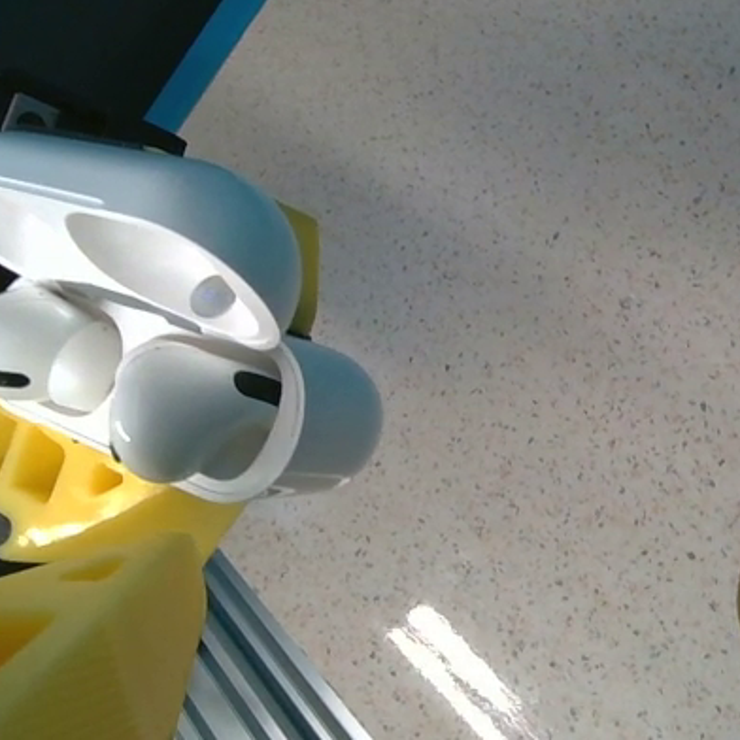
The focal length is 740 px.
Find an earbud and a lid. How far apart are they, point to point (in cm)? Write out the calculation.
Earbud: pixel (29, 344), depth ≈ 9.5 cm
Lid: pixel (167, 231), depth ≈ 7.7 cm
Gap across the image ≈ 2.8 cm
Depth gap = 9.5 − 7.7 = 1.8 cm
Distance = √(gap across the image² + depth gap²) = √(2.8² + 1.8²) = 3.3 cm
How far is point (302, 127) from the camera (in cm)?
59.6
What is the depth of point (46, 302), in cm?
9.8
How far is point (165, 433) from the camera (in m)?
0.081
